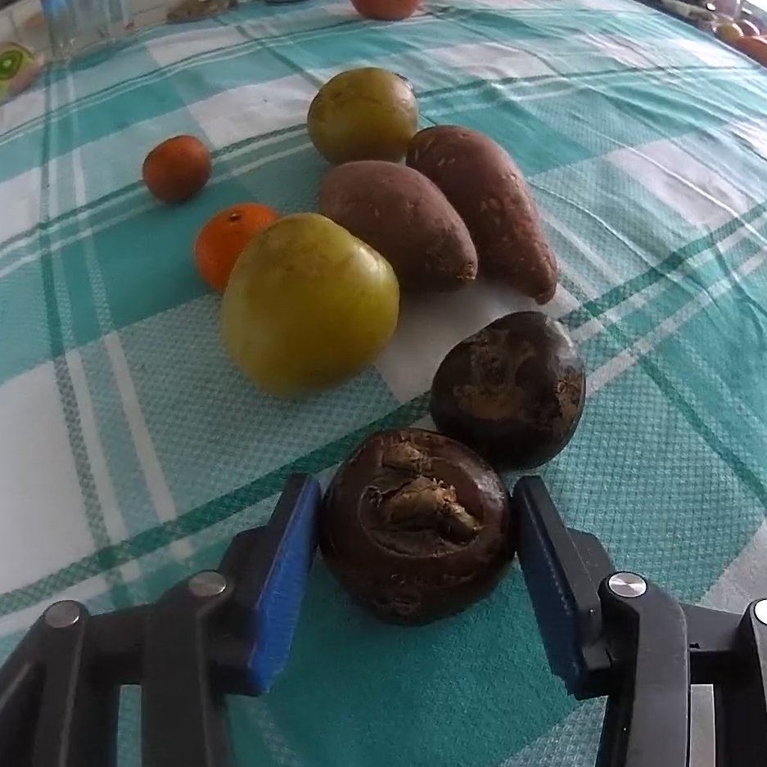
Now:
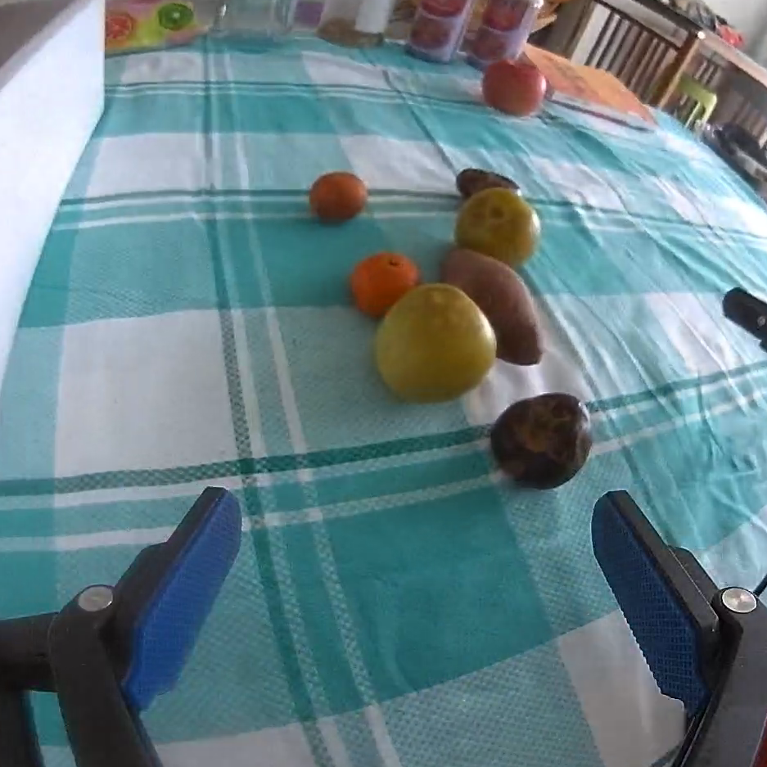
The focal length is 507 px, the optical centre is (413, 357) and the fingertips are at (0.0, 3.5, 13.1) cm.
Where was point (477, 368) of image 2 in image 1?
[368, 317]
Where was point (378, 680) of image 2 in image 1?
out of view
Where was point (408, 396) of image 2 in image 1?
[293, 390]
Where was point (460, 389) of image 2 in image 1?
[360, 354]
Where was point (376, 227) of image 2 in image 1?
[238, 186]
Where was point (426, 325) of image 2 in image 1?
[263, 284]
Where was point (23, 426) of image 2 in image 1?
out of view
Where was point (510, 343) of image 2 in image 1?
[429, 264]
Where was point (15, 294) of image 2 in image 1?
out of view
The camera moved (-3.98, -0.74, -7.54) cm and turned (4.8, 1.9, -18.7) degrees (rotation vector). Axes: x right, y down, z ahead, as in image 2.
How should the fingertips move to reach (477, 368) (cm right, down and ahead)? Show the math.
Same point in image 1: (368, 317)
Lens distortion: small
With the camera's turn undone = (368, 317) rotated by (-4.8, -1.9, 18.7) degrees = (360, 344)
Shift in x = 360 − 477 = -117 px
Pixels from centre = 360 − 413 = -53 px
Depth = (focal length × move right − pixels from centre × move ahead) / shift = (507 × (-3.98) − (-53) × (-7.54)) / (-117) = (-2017.86 − 399.62) / (-117) = -2417.48 / (-117) = 20.7 cm
Right of the camera = (x − centre x) × depth / focal length = (477 − 413) × 20.7 / 507 = 2.6 cm
Down from the camera = (y − centre y) × depth / focal length = (368 − 357) × 20.7 / 507 = 0.4 cm
From the fingertips = (right, down, depth) − fingertips = (2.6, 0.4, 20.7) − (0.0, 3.5, 13.1) = (2.6, -3.1, 7.6) cm
Would closing now pinch that exact spot? no
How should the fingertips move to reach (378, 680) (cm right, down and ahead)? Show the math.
Same point in image 1: out of view, so can't triangulate
Estimated depth ≈ 14.7 cm
Right of the camera ≈ -1.2 cm
Down from the camera ≈ 11.0 cm
From the fingertips = (right, down, depth) − fingertips = (-1.2, 11.0, 14.7) − (0.0, 3.5, 13.1) = (-1.2, 7.5, 1.6) cm
Would closing now pinch that exact spot? no
